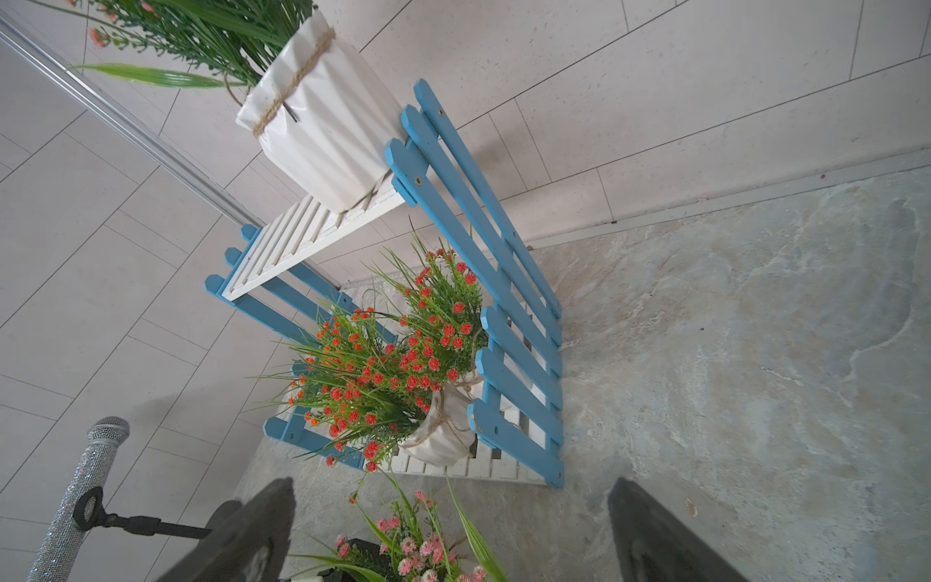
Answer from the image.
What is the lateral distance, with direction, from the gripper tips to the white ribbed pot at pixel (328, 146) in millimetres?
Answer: left by 82
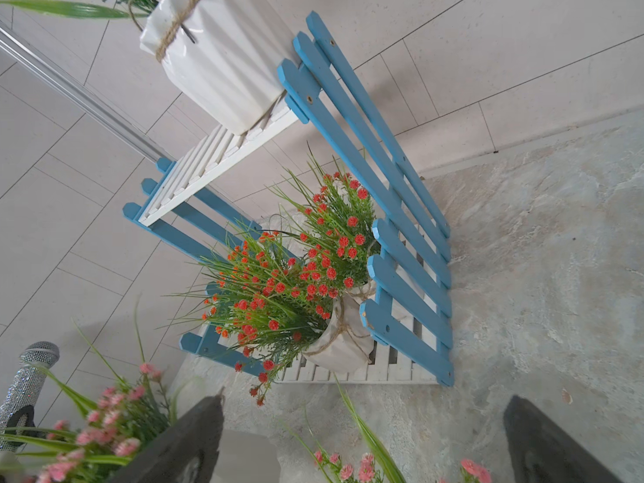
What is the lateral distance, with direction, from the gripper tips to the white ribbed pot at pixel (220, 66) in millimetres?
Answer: left by 101
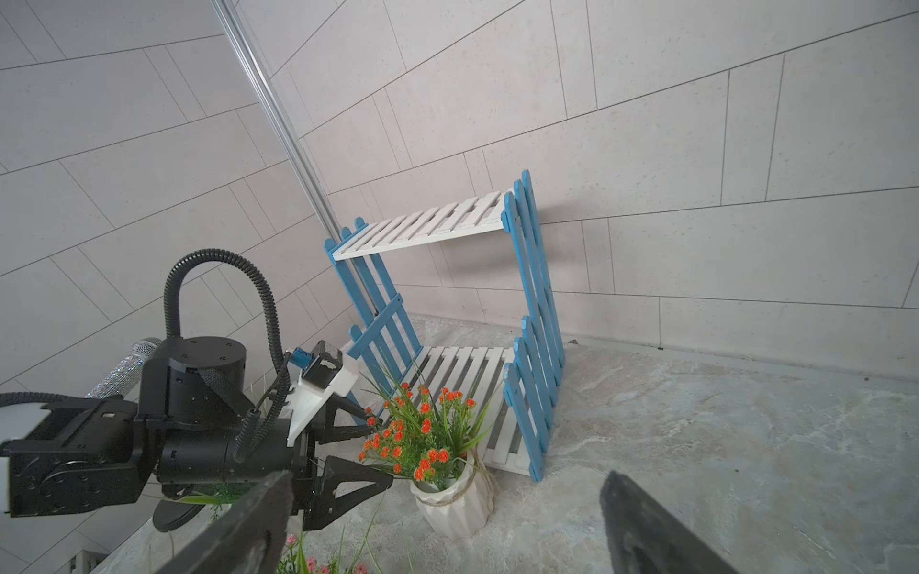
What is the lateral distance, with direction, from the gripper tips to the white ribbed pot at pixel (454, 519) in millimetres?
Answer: right by 8
